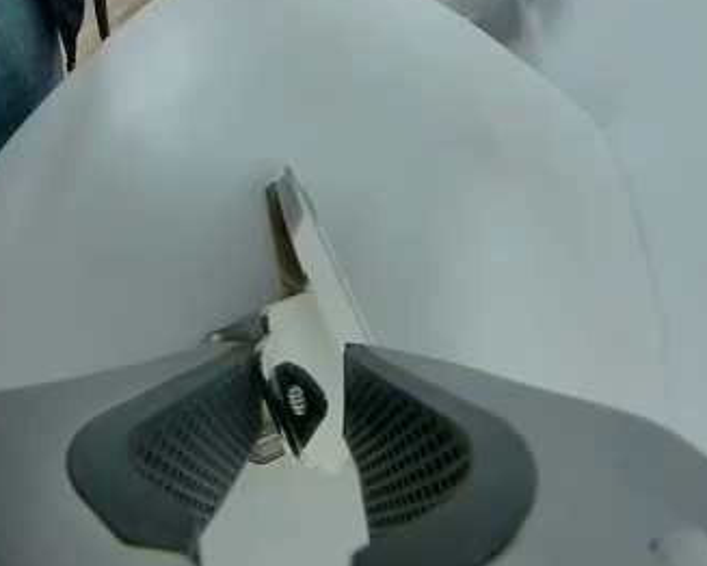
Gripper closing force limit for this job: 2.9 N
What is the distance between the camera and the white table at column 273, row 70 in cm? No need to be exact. 18 centimeters
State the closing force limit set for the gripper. 2.9 N
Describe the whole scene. Two dark grey gripper fingers with textured inner pads reach in from the bottom of the view, on either side of a metallic tool with a black part near its lower end. The tool lies on a smooth, pale surface that is otherwise mostly bare. A bit of blue fabric and some wood-coloured floor show in the top left corner.
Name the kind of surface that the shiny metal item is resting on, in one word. Table
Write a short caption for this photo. A gripper closes in on a metal hand tool lying on a smooth white surface.
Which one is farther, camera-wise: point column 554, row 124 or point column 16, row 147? Point column 554, row 124
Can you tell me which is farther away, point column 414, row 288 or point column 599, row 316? Point column 599, row 316
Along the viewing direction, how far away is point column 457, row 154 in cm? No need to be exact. 24 centimeters
